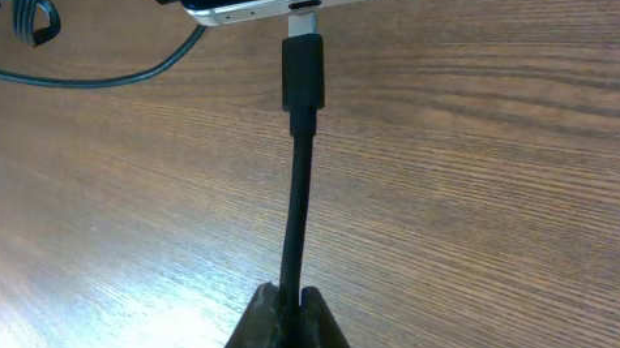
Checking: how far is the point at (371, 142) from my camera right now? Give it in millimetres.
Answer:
roughly 236 mm
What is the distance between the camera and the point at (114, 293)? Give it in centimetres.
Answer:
roughly 35.2 cm
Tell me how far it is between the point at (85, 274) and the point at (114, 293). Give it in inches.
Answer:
roughly 1.9 in
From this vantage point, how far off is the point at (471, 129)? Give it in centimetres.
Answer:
roughly 20.8 cm
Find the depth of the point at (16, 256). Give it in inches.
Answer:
roughly 18.1 in
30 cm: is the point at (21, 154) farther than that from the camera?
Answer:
yes
